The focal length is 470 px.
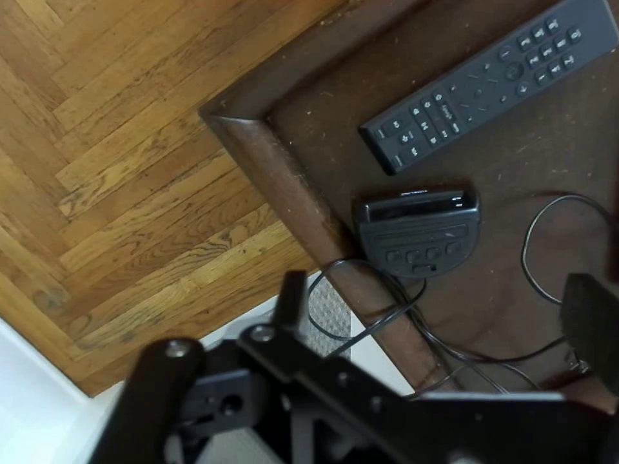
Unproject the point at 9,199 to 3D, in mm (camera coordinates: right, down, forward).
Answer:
(-713, -78, 1185)

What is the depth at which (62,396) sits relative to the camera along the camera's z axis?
1.384m

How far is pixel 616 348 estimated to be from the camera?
12.2 cm

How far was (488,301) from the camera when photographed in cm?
42.1

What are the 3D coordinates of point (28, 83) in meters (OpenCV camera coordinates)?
(-0.596, -0.317, 1.057)

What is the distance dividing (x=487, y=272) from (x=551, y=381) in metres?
0.144

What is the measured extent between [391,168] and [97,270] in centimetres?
109.5

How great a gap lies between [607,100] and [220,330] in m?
1.140

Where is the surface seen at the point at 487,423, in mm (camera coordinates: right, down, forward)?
(33, 36, 85)

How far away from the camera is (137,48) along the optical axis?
1.000 meters

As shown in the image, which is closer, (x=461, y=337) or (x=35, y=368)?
(x=461, y=337)

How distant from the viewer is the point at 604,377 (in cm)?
12.7

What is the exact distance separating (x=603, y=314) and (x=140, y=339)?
1364mm

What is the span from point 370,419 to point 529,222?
0.351 m

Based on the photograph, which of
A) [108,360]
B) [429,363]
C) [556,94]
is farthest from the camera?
[108,360]

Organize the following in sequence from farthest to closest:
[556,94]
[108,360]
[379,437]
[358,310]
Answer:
[108,360]
[358,310]
[556,94]
[379,437]

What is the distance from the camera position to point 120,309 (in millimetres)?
1303

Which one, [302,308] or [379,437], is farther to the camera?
[302,308]

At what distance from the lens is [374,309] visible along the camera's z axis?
1.322ft

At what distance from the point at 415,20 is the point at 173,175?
2.900 ft

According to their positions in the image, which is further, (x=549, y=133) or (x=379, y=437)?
(x=549, y=133)

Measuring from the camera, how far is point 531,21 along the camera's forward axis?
0.972ft

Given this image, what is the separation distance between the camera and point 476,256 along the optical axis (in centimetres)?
40.0
